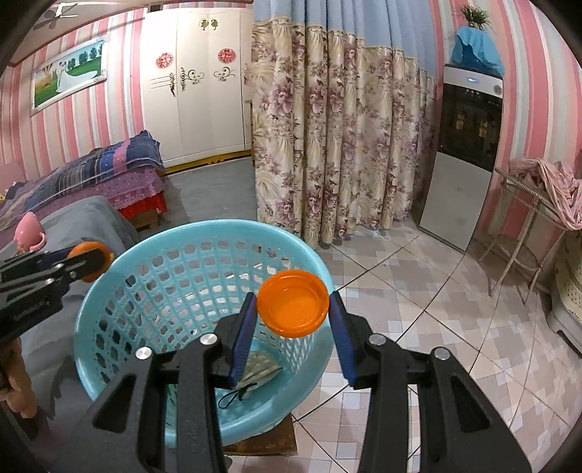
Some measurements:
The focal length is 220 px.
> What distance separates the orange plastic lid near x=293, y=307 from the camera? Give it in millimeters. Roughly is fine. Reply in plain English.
It's 120 mm away.
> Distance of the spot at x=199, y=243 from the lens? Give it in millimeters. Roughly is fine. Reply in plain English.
Around 274 mm.
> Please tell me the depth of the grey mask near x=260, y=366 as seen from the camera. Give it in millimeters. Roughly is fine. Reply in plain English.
I'd estimate 312 mm.
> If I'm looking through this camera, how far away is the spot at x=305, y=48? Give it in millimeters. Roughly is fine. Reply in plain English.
It's 543 mm away.
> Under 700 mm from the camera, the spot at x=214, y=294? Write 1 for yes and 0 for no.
1
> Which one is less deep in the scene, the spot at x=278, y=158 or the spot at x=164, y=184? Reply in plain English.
Pretty sure it's the spot at x=278, y=158.
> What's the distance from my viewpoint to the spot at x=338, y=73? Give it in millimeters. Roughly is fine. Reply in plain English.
I'd say 623 mm.
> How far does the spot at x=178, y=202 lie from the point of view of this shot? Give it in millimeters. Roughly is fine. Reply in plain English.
Around 1596 mm.
